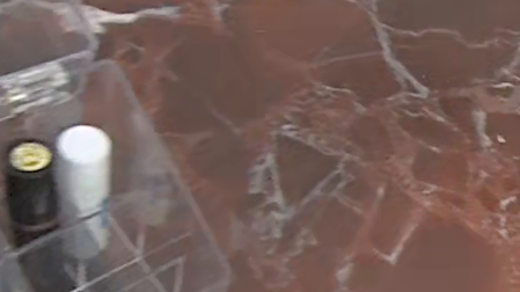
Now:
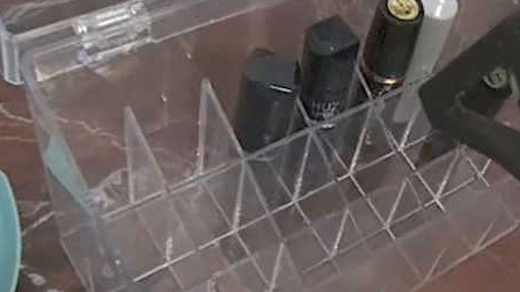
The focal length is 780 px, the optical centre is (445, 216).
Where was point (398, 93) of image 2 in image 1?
[63, 232]
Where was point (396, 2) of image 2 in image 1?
[23, 154]
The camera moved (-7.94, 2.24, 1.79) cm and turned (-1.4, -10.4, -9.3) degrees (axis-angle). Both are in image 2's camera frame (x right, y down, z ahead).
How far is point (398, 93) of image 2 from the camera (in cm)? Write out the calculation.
Match in image 1: (63, 232)
Lens distortion: small, but non-square pixels can throw off triangulation
Estimated depth ~ 32.3 cm
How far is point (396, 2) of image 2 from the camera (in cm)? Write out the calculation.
Match in image 1: (23, 154)
Lens distortion: small, but non-square pixels can throw off triangulation
Estimated depth ~ 30.2 cm
